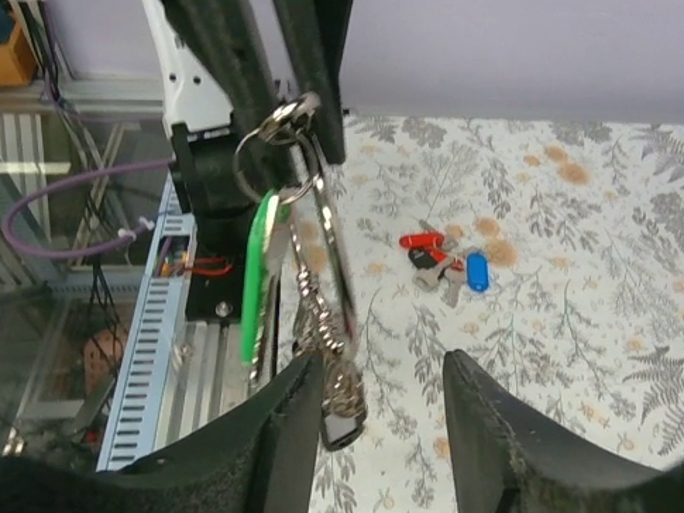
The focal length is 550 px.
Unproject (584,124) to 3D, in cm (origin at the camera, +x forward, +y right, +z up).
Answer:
(74.8, 33.5, 18.3)

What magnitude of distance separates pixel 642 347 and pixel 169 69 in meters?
0.489

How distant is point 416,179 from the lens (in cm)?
66.2

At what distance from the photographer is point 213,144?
461mm

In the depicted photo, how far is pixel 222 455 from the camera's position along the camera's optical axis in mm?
78

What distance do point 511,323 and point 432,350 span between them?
0.087 m

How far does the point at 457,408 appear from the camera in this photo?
113 millimetres

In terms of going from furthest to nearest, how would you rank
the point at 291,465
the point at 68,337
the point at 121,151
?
the point at 121,151 → the point at 68,337 → the point at 291,465

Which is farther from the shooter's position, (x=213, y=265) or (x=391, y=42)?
(x=391, y=42)

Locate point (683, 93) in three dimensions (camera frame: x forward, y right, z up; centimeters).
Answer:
(80.1, 51.3, 24.6)

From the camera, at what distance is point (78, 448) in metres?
0.445

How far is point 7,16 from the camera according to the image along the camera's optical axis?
2.477 feet

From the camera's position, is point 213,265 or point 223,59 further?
point 213,265

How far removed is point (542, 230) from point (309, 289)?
0.505 metres

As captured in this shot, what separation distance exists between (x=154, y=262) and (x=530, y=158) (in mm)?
465

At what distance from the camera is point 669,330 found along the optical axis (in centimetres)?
52.4

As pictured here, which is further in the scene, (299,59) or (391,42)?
(391,42)

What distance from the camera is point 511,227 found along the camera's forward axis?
614mm

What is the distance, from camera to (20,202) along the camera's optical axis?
23.61 inches

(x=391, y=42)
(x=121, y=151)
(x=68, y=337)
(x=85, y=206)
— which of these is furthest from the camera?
(x=391, y=42)

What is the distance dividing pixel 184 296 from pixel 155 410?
0.119 metres

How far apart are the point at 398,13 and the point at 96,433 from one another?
1.934 ft

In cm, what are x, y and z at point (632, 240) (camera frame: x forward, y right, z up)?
(60.5, 33.1, 1.9)
